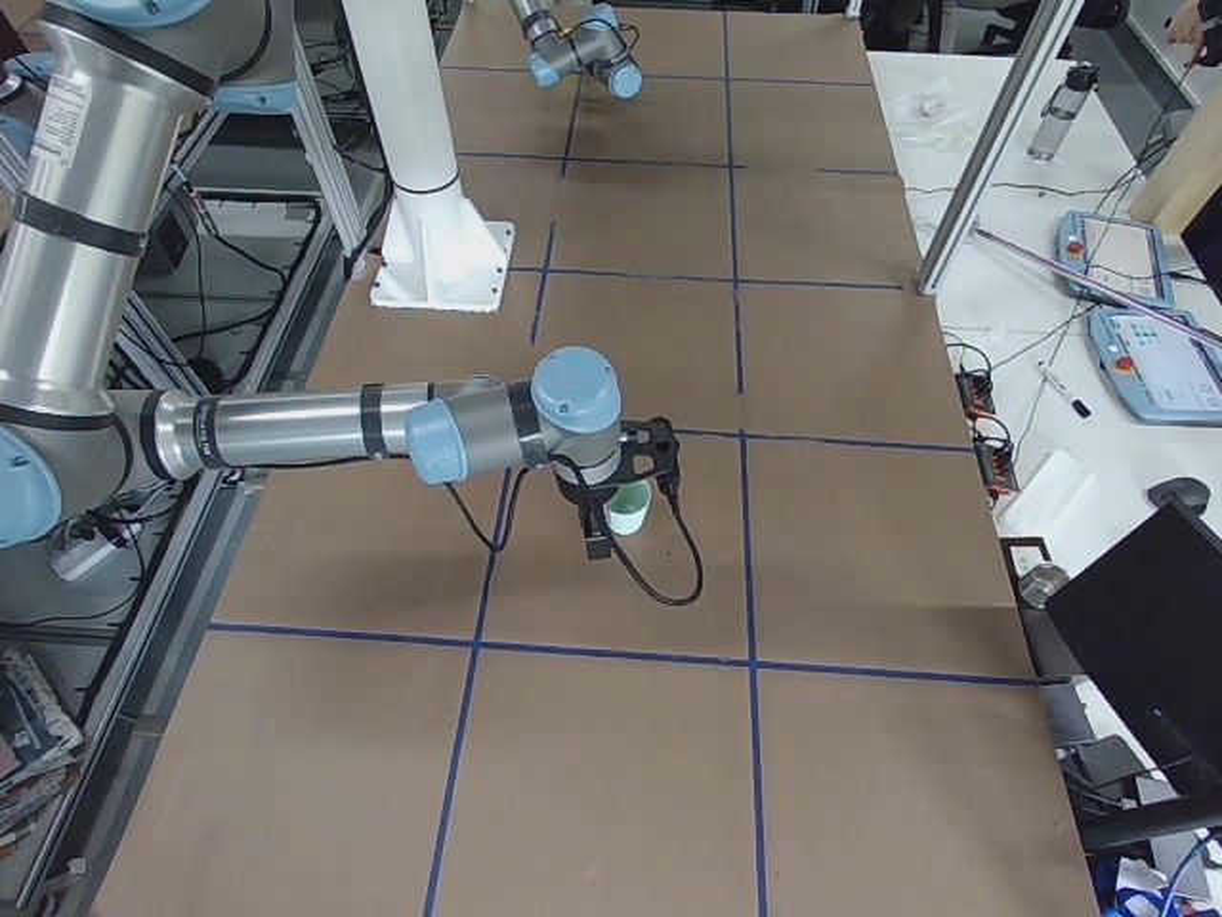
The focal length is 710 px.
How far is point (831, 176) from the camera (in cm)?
168.6
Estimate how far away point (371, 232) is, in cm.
141.8
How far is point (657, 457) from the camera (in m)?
0.75
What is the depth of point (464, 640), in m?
1.03
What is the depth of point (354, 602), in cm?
106.0
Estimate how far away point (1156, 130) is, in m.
3.27
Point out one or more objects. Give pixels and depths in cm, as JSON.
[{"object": "long reacher grabber stick", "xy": [1154, 308], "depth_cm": 152.1}, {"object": "white pedestal column with base", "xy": [442, 253], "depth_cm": 138.3}, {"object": "clear water bottle", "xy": [1062, 107], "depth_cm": 182.2}, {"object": "black monitor", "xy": [1144, 618], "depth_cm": 82.4}, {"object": "aluminium frame post", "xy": [1051, 33], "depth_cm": 101.5}]
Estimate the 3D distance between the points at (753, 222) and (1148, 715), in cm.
114.1
